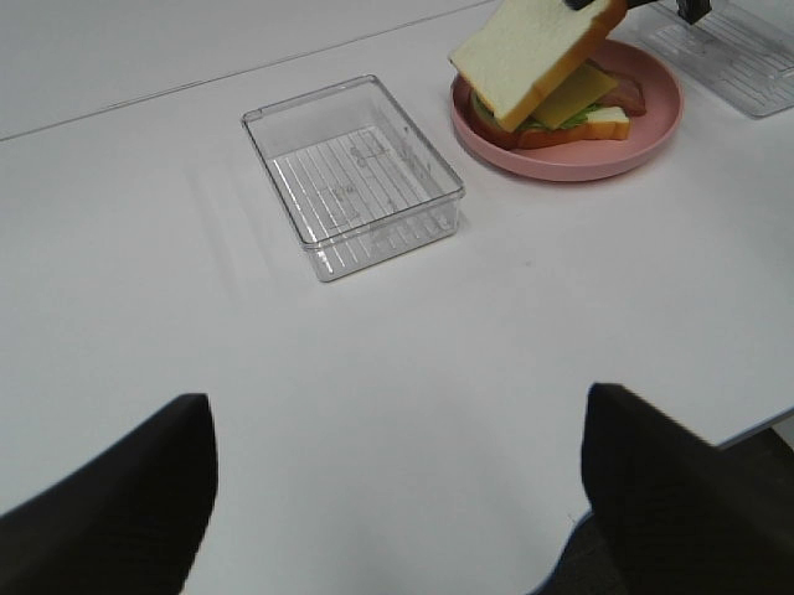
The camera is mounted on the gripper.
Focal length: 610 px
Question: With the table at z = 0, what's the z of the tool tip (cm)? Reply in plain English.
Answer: The drop is 24.8 cm.

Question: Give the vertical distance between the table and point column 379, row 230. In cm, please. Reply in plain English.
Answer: Its height is 3.3 cm.

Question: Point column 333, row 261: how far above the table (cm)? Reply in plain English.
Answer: It's 1.8 cm up.

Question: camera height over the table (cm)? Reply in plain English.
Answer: The camera is at 36.0 cm.

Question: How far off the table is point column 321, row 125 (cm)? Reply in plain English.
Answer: Its height is 1.7 cm.

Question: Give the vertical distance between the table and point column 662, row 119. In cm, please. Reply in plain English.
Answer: Its height is 1.6 cm.

